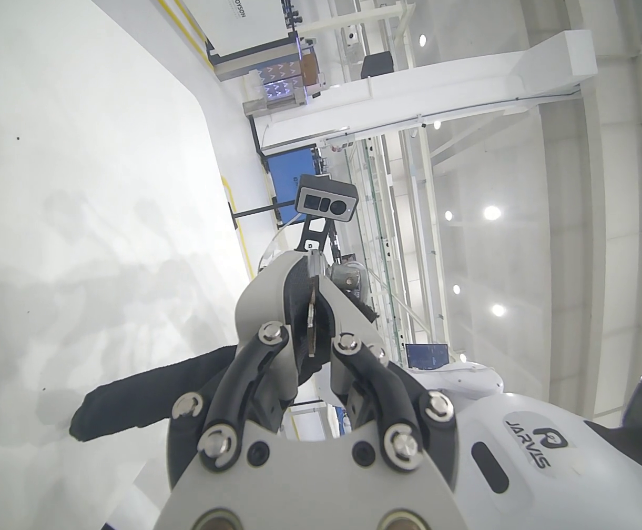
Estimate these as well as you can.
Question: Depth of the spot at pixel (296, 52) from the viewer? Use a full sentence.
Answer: In this image, the depth of the spot at pixel (296, 52) is roughly 293 cm.

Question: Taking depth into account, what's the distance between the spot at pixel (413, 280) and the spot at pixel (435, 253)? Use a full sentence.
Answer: A string stretched from the spot at pixel (413, 280) to the spot at pixel (435, 253) would measure 77 cm.

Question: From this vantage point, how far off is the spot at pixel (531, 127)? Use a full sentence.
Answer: The distance between the camera and the spot at pixel (531, 127) comes out to 392 cm.

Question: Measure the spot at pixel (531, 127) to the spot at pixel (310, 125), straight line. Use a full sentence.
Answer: The 3D distance between the spot at pixel (531, 127) and the spot at pixel (310, 125) comes to 350 cm.

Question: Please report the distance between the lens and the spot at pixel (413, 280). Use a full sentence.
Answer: In this image, the depth of the spot at pixel (413, 280) is roughly 572 cm.

